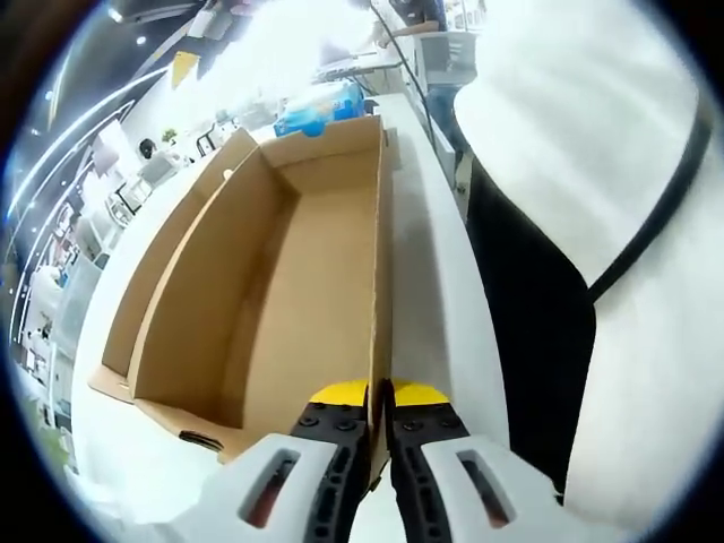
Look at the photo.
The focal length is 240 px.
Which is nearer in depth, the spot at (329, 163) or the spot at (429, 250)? spot at (429, 250)
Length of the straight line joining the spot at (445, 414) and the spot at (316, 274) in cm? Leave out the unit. 17.7
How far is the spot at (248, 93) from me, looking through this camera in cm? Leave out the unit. 155.2
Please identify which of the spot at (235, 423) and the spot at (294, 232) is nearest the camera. spot at (235, 423)
